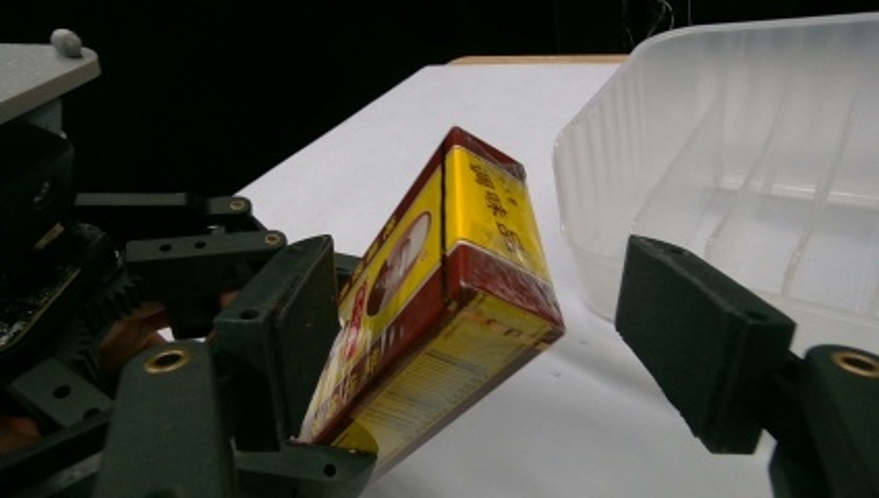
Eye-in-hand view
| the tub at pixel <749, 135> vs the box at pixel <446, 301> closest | the box |
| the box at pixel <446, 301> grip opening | 7 centimetres |
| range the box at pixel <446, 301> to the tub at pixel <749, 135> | 25 centimetres |
